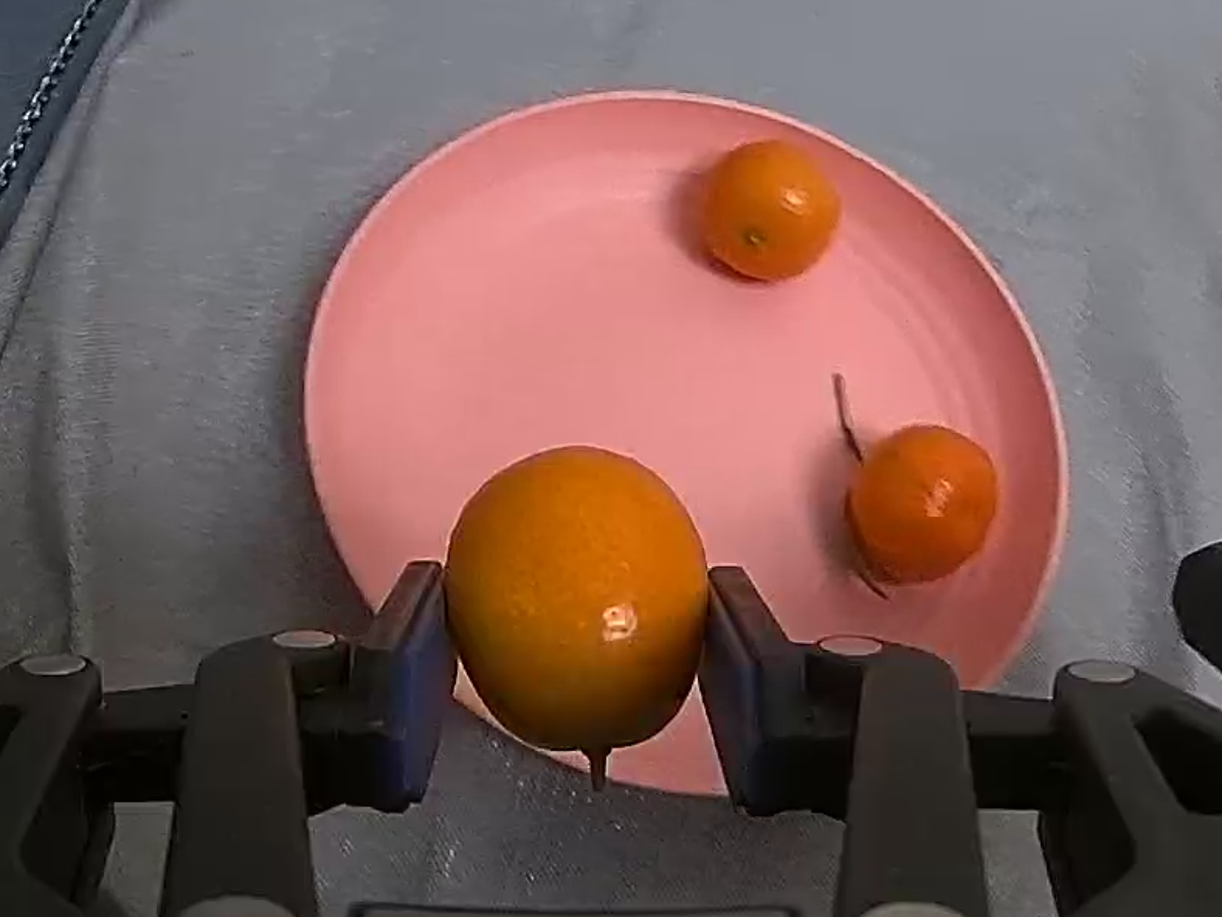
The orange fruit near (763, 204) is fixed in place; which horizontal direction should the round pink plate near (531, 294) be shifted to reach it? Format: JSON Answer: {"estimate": "right"}
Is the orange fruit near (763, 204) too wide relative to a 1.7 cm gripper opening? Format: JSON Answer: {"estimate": true}
